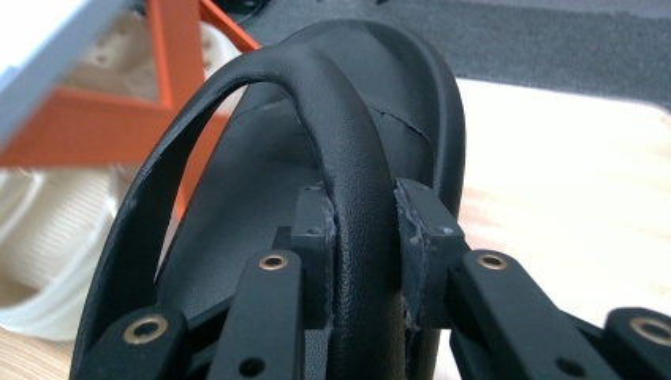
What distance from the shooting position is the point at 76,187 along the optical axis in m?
0.248

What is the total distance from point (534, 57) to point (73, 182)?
1320 mm

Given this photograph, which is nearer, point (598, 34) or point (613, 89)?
point (613, 89)

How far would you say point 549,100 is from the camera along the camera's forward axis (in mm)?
278

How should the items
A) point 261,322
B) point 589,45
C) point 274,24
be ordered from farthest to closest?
point 274,24
point 589,45
point 261,322

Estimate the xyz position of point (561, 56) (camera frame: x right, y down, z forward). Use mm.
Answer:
(751, -443, 1133)

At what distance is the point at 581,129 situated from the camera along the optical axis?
10.28 inches

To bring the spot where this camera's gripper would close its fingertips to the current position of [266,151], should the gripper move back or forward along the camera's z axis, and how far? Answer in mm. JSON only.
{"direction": "forward", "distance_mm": 73}

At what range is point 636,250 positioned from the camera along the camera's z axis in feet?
0.706

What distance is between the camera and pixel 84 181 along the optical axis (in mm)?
251

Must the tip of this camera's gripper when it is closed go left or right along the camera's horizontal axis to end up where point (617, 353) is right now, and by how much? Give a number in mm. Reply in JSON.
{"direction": "right", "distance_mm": 37}

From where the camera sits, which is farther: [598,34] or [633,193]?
[598,34]

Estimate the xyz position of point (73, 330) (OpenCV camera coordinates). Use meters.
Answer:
(-0.166, 0.089, 0.217)

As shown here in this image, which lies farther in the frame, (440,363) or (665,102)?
(665,102)

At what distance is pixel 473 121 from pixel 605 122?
9.5 centimetres

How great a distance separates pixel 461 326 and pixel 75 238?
0.883 feet

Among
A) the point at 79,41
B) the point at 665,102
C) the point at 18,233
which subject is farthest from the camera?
the point at 665,102

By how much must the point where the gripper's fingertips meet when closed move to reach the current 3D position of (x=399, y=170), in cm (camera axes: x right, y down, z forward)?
(2.1, -1.5, 4.5)

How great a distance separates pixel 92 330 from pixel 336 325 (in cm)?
12.1

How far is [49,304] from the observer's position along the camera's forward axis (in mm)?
196

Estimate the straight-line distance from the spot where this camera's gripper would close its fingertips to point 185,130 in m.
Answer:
0.091

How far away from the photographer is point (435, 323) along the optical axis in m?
0.076

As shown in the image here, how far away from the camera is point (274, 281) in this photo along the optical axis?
0.065 meters

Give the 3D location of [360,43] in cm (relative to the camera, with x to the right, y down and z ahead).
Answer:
(1.5, -8.7, 20.5)

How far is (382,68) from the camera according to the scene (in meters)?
0.194

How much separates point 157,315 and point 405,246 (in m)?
0.054

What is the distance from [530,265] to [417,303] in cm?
18.3
